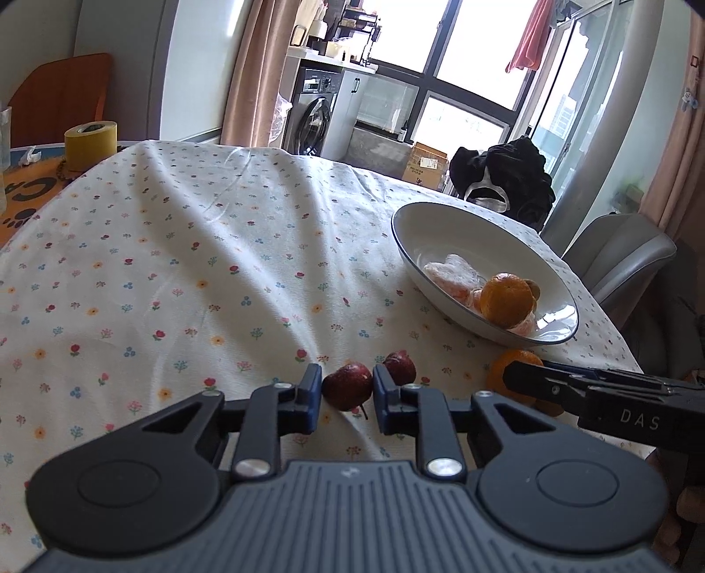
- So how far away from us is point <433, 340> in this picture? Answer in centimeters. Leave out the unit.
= 23.4
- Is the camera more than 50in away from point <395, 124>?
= Yep.
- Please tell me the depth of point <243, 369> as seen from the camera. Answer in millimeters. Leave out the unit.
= 172
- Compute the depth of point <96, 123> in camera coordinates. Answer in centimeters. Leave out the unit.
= 30.8
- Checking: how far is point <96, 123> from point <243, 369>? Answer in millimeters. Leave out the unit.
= 429
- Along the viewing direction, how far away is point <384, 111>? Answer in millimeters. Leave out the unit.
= 2529
